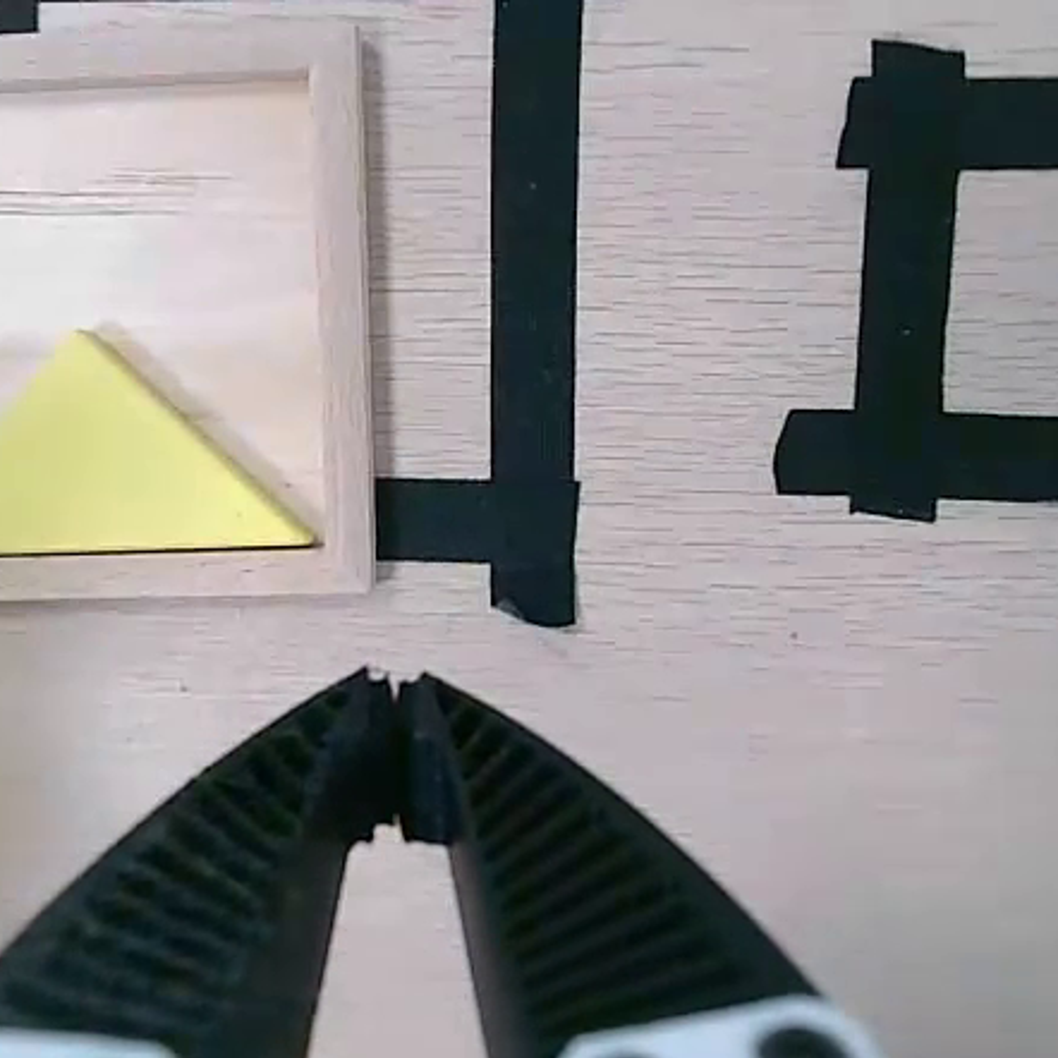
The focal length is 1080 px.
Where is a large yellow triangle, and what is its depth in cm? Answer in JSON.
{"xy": [94, 470], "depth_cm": 23.9}
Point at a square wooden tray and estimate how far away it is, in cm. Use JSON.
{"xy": [338, 288], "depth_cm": 23.5}
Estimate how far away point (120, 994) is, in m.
0.084
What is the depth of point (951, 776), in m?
0.247
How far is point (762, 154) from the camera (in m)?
0.232
